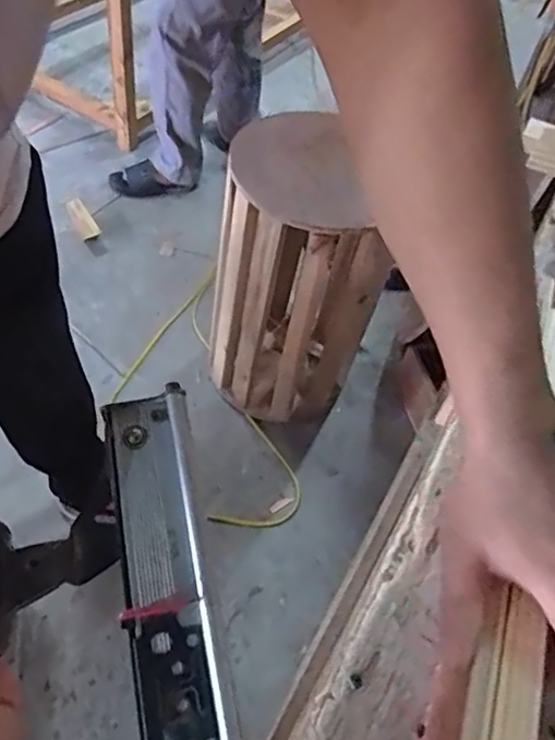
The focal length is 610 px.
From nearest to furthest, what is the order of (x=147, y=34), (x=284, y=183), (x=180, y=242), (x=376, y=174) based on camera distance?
(x=376, y=174) → (x=284, y=183) → (x=147, y=34) → (x=180, y=242)

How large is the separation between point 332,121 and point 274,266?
28.0 cm

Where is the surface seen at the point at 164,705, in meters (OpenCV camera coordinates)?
(-0.052, 0.151, 0.282)

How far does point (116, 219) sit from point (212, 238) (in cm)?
27.1

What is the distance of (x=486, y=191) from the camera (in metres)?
0.28

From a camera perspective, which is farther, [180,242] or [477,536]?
[180,242]

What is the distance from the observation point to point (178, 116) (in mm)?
1595

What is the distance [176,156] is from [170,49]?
29.2 centimetres

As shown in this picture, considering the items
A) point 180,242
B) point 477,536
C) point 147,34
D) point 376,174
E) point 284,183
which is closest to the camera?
point 376,174

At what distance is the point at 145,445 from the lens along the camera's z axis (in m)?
0.33

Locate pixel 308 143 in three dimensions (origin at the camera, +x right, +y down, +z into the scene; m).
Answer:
(0.049, -0.385, 1.021)

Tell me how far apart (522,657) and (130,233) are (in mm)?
1488

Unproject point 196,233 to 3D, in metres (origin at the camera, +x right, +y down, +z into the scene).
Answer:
(-0.225, -0.378, 1.638)

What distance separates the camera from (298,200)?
36.33 inches

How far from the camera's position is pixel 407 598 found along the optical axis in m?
0.41

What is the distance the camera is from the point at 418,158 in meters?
0.28

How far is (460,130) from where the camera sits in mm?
266

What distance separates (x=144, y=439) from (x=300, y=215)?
65.2 cm

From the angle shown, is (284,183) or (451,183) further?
(284,183)

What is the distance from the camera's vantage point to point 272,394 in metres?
1.32

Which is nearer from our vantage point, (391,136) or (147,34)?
(391,136)

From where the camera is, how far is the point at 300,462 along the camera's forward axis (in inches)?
51.83

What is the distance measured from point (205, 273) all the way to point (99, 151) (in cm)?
61.7
